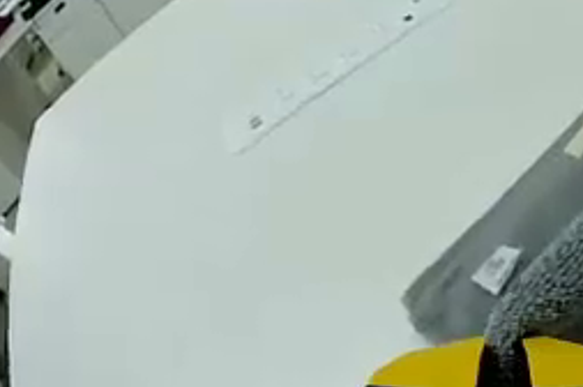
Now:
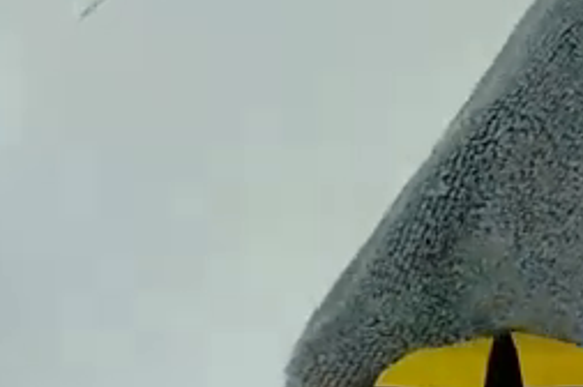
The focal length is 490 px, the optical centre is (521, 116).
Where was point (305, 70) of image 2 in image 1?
[416, 206]
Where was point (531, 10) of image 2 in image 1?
[536, 172]
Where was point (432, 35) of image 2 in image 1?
[485, 187]
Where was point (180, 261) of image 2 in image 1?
[350, 309]
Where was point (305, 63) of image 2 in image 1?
[416, 203]
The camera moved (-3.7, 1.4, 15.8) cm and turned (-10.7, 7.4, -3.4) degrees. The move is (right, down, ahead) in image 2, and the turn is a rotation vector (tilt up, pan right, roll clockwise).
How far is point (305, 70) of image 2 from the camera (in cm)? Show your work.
In image 1: (416, 206)
Lens distortion: too large to triangulate
Estimated depth ≈ 17.9 cm
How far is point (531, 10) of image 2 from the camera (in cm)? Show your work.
In image 1: (536, 172)
Lens distortion: small
Without the rotation = (536, 172) rotated by (10.7, -7.4, 3.4) degrees = (472, 79)
Disparity in y = 79 − 10 = 69 px
Pixels from centre = 79 − 116 = -37 px
Depth = (focal length × move down − pixels from centre × move ahead) ÷ disparity = (490 × 1.4 − (-37) × 15.8) ÷ 69 = (686 − (-584.6)) ÷ 69 = 1270.6 ÷ 69 = 18.4 cm
